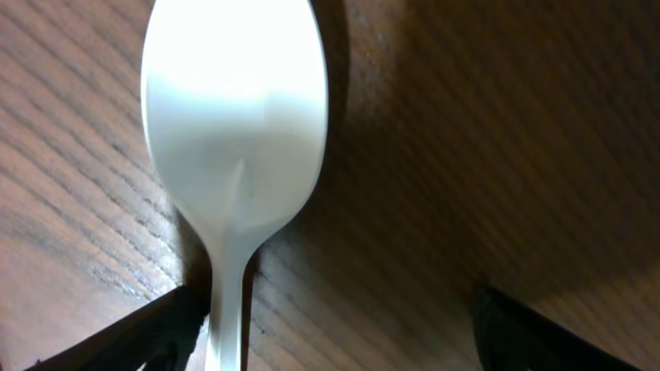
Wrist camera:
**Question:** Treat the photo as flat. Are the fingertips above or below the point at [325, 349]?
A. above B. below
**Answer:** A

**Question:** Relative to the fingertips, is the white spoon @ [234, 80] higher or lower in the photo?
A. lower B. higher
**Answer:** B

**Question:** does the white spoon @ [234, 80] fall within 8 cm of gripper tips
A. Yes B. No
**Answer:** A

